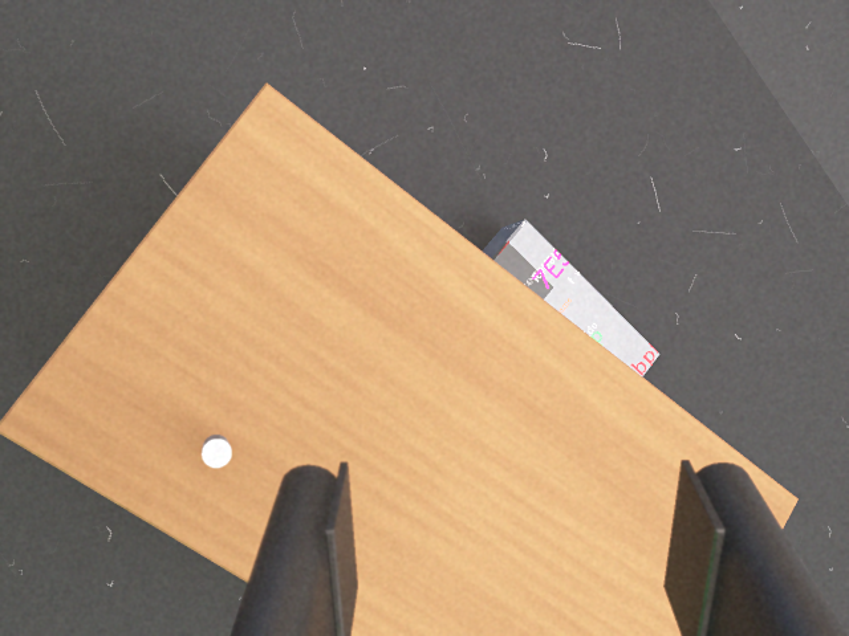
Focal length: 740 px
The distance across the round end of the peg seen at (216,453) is 5 mm.
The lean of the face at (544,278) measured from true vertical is 90°.
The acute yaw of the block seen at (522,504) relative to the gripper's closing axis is 36°.
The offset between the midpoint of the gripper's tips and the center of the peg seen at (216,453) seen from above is 39 mm.
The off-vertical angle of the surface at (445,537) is 90°.
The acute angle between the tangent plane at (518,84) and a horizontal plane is 0°.
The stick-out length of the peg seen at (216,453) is 8 mm.
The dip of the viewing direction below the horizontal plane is 73°.
